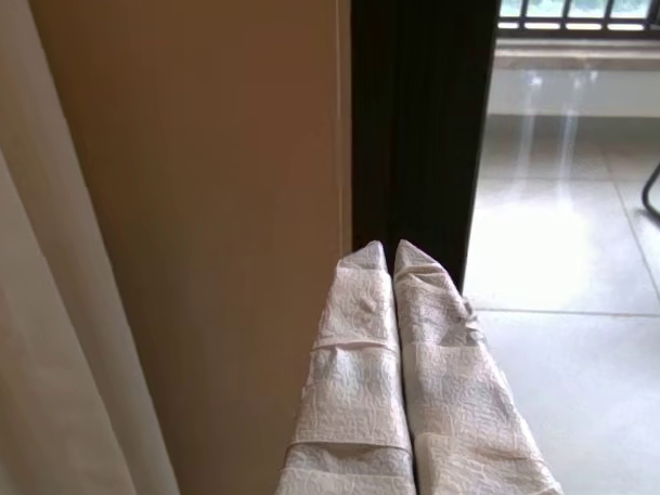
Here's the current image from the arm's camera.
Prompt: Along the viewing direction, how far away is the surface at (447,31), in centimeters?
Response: 62.9 cm

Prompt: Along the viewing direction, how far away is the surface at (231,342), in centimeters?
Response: 67.2 cm

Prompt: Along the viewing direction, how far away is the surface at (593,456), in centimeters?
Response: 141.5 cm

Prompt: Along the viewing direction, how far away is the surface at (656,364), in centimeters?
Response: 159.0 cm

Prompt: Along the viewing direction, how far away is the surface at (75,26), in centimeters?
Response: 50.2 cm

